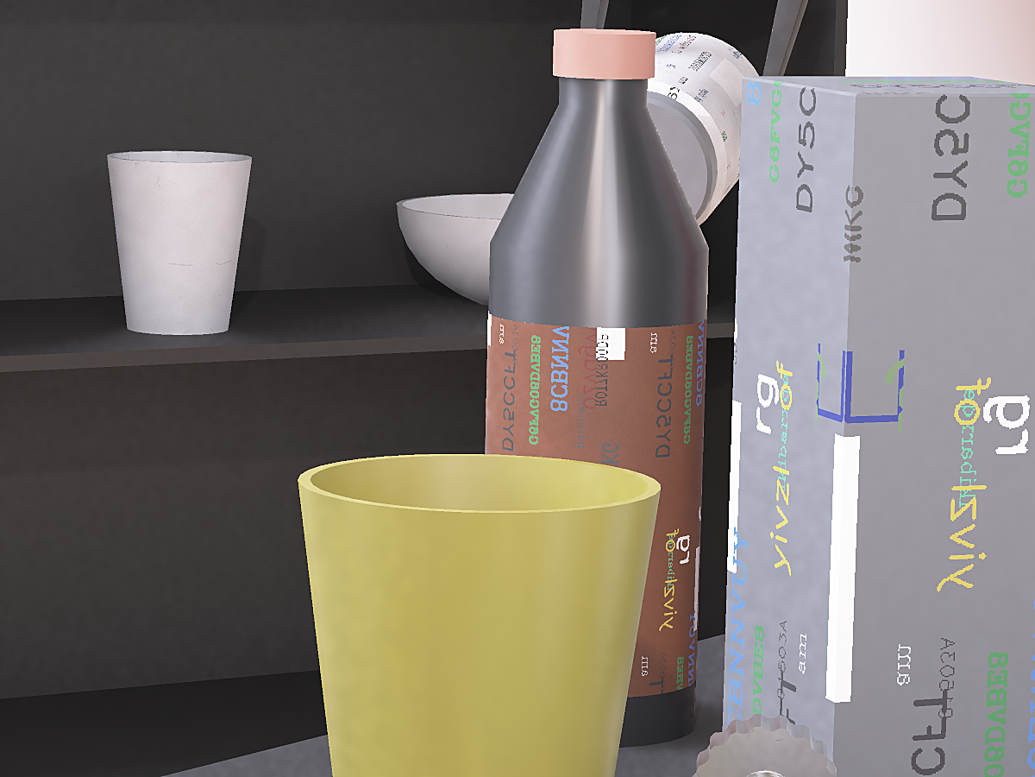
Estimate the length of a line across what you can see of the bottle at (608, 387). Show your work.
True size ≈ 6.4 cm
Endpoints: (487, 384), (704, 390)
Size in the image = √((704 − 487)² + (390 − 384)²) = 217 px
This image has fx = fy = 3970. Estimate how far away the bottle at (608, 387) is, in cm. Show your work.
Distance from the camera = focal length × true size / size in the image = 3970 × 6.4 / 217 = 117.1 cm
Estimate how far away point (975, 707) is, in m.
1.08
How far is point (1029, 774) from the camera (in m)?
1.09
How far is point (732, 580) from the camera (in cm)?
112.9
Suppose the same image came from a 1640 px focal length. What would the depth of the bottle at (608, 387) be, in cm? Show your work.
Distance from the camera = focal length × true size / size in the image = 1640 × 6.4 / 217 = 48.4 cm
